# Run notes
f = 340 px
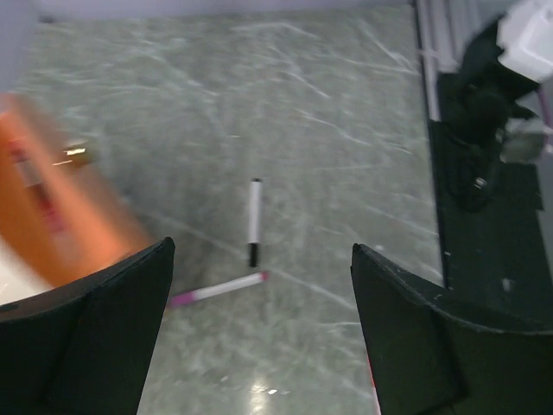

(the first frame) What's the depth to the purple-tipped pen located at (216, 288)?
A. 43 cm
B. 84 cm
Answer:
A
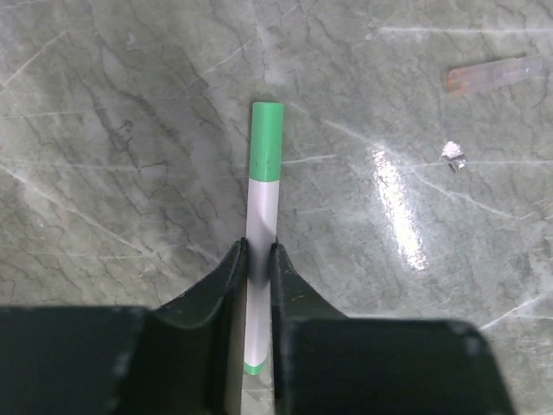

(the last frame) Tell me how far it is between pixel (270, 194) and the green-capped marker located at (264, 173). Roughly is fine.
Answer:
1 cm.
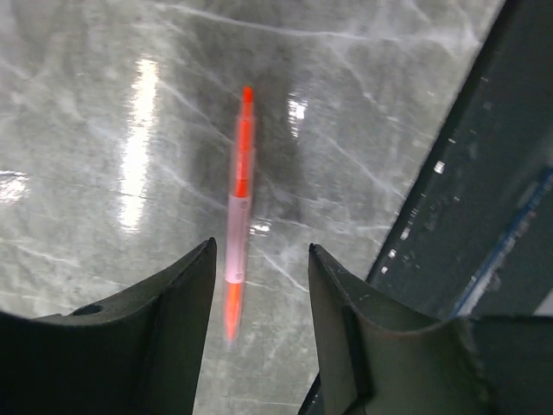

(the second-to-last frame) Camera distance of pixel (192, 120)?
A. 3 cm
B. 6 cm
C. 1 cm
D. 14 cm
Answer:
D
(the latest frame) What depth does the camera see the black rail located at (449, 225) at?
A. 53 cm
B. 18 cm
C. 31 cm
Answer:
B
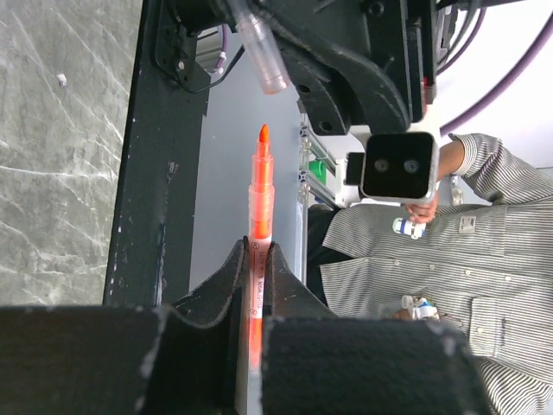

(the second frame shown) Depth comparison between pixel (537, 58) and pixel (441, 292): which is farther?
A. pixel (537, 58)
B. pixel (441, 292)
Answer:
B
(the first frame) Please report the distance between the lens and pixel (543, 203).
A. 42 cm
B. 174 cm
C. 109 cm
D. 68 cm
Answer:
A
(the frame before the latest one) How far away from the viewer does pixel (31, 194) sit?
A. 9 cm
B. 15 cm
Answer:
B
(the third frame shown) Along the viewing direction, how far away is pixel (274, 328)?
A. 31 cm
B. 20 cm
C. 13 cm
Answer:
B
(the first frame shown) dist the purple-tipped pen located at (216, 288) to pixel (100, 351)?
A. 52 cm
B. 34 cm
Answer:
B
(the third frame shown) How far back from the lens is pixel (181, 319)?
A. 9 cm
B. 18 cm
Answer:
A
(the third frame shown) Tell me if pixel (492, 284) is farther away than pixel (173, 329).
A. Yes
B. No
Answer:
A
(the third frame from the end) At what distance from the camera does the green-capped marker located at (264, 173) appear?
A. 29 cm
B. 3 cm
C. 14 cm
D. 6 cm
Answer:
C
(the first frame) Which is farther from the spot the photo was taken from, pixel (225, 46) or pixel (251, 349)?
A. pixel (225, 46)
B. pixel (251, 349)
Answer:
A
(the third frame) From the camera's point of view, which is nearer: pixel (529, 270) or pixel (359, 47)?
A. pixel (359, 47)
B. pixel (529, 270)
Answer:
A
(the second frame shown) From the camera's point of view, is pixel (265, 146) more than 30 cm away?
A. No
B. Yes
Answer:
A
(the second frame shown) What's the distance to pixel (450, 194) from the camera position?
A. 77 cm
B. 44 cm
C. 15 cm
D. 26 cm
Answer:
C
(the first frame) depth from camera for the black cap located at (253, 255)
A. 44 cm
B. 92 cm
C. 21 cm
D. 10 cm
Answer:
A
